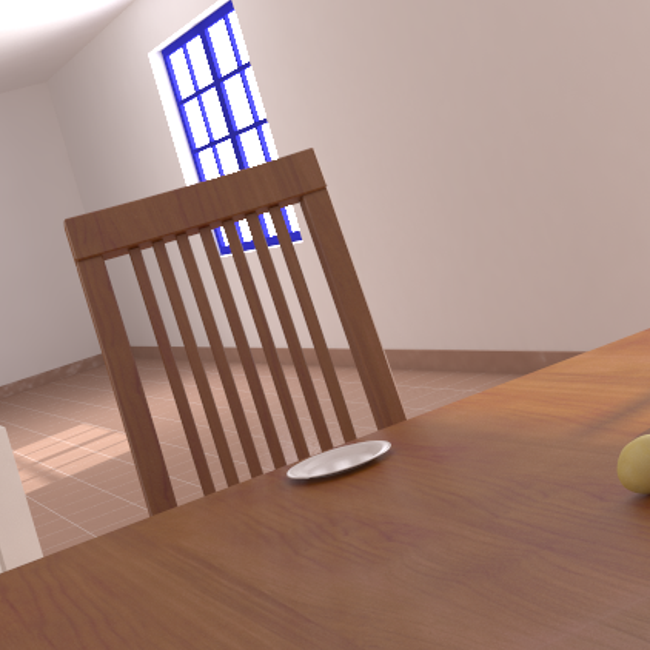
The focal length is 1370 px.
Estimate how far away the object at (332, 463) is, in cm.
136.6
